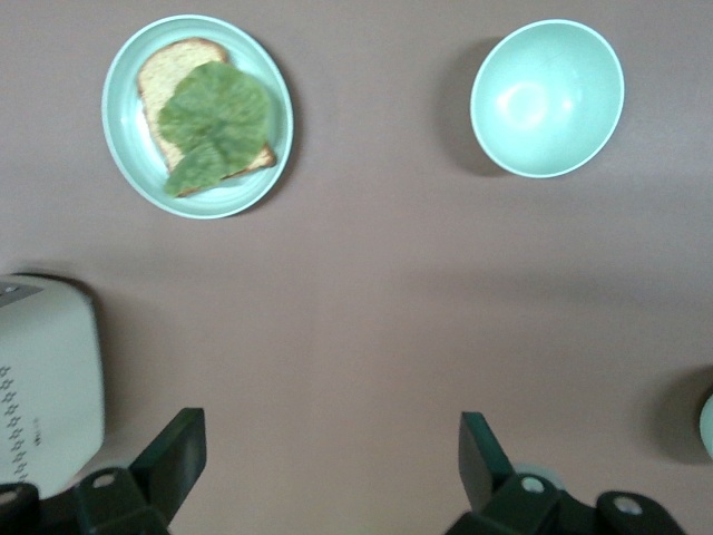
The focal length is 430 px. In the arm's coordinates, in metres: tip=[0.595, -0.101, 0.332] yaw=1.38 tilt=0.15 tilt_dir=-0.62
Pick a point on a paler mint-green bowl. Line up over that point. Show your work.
Paler mint-green bowl: pixel (548, 88)
Where the gripper would land: (369, 260)
Gap right in the picture ≈ 0.180 m
Gap up in the picture ≈ 0.175 m
Picture right, in the arm's axes = (cos(yaw), sin(yaw)) = (cos(1.38), sin(1.38)) = (0.190, 0.982)
Picture up, in the arm's axes = (-sin(yaw), cos(yaw)) = (-0.982, 0.190)
Move = gap right × picture right + gap up × picture up = 0.180 × (0.190, 0.982) + 0.175 × (-0.982, 0.190) = (-0.138, 0.210) m
Target = tip + move = (0.595, -0.101) + (-0.138, 0.210) = (0.457, 0.109) m
Distance to move = √((-0.138)² + 0.210²) = 0.251 m
Already lined up (within 0.02 m)? 0.251 ≥ 0.02, so no
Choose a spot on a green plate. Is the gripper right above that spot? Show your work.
Green plate: pixel (137, 156)
Where the gripper would land: (369, 260)
Gap right in the picture ≈ -0.245 m
Gap up in the picture ≈ 0.120 m
Picture right, in the arm's axes = (cos(yaw), sin(yaw)) = (cos(1.38), sin(1.38)) = (0.190, 0.982)
Picture up, in the arm's axes = (-sin(yaw), cos(yaw)) = (-0.982, 0.190)
Move = gap right × picture right + gap up × picture up = -0.245 × (0.190, 0.982) + 0.120 × (-0.982, 0.190) = (-0.164, -0.218) m
Target = tip + move = (0.595, -0.101) + (-0.164, -0.218) = (0.431, -0.319) m
Distance to move = √((-0.164)² + (-0.218)²) = 0.273 m
Lined up (within 0.02 m)? 0.273 ≥ 0.02, so no
